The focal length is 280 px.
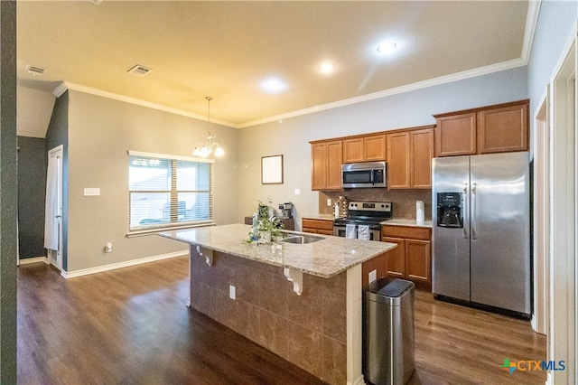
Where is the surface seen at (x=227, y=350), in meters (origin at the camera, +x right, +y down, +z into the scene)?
(-0.52, 1.32, 2.34)

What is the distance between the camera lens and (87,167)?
441 centimetres

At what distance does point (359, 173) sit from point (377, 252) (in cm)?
253

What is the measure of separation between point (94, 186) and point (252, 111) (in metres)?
3.07

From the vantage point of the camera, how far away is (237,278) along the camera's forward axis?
2.62 metres

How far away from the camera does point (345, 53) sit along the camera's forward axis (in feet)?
10.6

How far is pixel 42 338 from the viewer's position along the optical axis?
252cm

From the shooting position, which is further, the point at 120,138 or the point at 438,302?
the point at 120,138

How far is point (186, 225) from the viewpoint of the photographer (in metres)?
5.72

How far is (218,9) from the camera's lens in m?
2.47

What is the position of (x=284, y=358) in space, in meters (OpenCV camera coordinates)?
(-0.03, 1.31, 2.20)

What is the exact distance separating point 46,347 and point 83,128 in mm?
3272

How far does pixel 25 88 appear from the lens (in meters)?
4.30

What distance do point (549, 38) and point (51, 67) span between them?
5.21m

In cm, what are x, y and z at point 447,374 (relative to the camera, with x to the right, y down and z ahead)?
(114, 131, 200)

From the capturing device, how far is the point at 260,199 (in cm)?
632

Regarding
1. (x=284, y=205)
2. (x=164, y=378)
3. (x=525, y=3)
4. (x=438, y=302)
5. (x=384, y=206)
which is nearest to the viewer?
(x=164, y=378)

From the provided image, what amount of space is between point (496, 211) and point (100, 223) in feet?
18.2

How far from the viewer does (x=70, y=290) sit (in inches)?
147

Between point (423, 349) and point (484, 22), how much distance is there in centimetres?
305

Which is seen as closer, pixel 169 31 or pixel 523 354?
pixel 523 354

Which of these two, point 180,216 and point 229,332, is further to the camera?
point 180,216

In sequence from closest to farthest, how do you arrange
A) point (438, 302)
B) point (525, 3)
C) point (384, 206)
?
point (525, 3) → point (438, 302) → point (384, 206)
